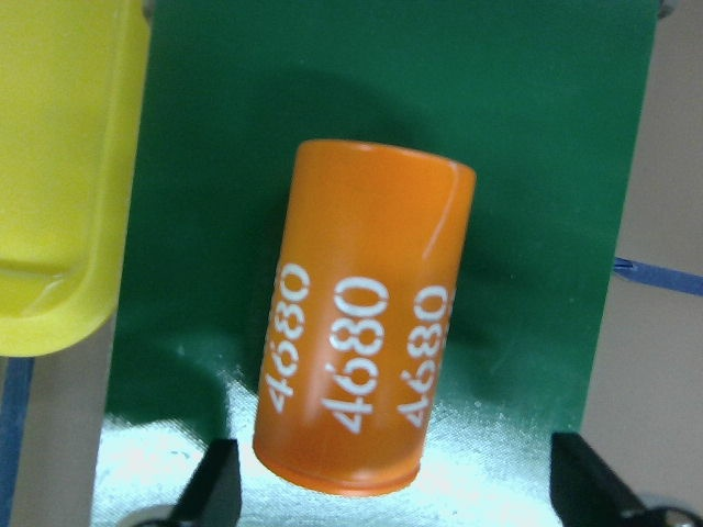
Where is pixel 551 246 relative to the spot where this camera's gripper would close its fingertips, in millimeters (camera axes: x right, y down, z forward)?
(52, -64, 4)

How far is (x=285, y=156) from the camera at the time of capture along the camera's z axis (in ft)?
0.480

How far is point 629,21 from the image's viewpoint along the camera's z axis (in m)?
0.160

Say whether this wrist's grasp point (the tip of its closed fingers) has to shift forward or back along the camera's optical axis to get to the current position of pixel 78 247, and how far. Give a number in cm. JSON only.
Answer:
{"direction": "forward", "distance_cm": 4.0}

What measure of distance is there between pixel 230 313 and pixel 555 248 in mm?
104

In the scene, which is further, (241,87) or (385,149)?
(241,87)

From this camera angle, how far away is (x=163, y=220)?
0.142 m

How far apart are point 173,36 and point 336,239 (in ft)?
0.247

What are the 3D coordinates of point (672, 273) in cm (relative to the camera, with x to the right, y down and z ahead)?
(15.6, 0.7, 25.1)

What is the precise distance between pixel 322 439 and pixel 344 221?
0.051 meters

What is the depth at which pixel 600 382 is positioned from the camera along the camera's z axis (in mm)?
250

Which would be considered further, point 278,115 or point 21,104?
point 21,104

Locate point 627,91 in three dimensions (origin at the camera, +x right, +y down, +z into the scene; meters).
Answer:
(0.087, -0.054, 0.162)

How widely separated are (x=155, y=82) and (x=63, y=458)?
162 mm

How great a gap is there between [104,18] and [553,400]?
0.705 ft

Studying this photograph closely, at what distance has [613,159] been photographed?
0.537 ft

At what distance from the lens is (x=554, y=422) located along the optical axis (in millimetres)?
169

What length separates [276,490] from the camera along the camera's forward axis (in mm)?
155

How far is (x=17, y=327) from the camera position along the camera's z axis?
172 mm

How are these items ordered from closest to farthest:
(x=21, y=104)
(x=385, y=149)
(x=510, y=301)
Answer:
(x=385, y=149)
(x=510, y=301)
(x=21, y=104)

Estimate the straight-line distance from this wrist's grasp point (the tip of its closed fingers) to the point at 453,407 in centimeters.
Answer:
2.4

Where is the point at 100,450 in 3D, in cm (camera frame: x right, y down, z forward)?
(-7.3, 5.4, 14.4)

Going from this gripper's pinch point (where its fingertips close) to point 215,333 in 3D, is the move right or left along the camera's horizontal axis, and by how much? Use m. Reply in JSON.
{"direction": "left", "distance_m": 0.052}

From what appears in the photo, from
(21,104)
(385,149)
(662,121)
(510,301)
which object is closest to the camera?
(385,149)

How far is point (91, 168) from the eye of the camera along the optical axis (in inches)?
7.80

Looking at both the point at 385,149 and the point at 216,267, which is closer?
the point at 385,149

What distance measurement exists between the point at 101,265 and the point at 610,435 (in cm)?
24.5
